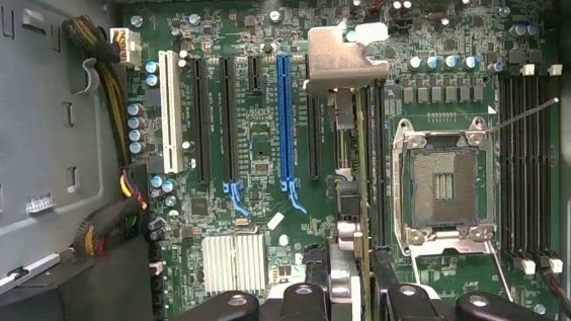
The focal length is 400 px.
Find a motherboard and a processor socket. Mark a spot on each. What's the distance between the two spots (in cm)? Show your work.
Motherboard: at (263, 146), depth ≈ 29.4 cm
Processor socket: at (444, 185), depth ≈ 29.8 cm
Offset across the image ≈ 13.8 cm
Depth offset = 29.8 - 29.4 = 0.4 cm
Straight-line distance = √(offset across the image² + depth offset²) = √(13.8² + 0.4²) = 13.8 cm
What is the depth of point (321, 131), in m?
0.29
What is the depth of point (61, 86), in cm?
22.6
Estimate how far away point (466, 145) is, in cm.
29.7
